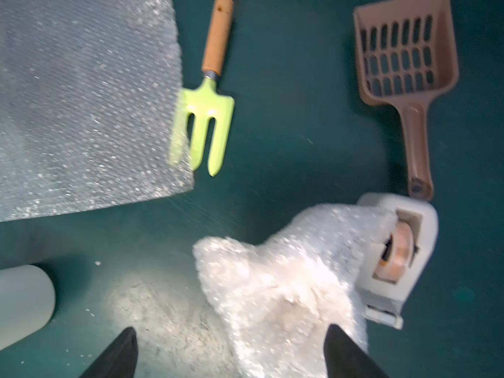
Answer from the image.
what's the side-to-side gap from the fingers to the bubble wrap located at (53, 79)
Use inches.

Left by 9.5 inches

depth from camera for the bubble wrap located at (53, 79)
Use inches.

13.4 inches

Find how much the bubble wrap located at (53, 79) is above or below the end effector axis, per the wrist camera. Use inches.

Up by 3.5 inches

